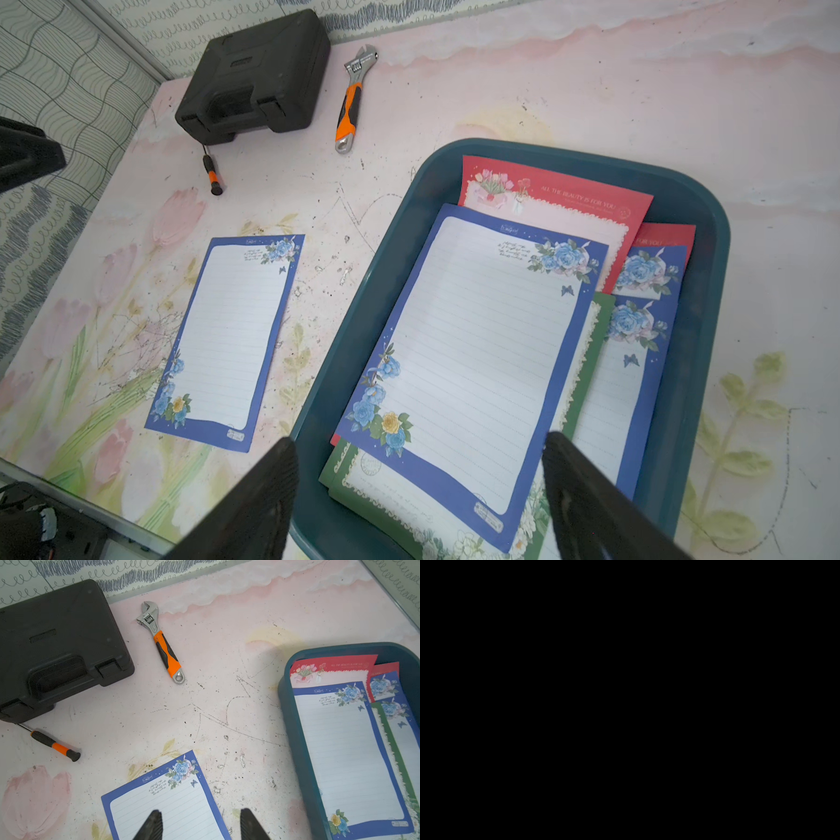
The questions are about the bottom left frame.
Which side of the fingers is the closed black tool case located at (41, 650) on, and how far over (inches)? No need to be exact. Left 10 inches.
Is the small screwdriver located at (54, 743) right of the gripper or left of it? Left.
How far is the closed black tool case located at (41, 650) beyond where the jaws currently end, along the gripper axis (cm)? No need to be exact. 25 centimeters.
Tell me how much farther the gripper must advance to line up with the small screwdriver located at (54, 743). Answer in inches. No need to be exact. 8 inches.
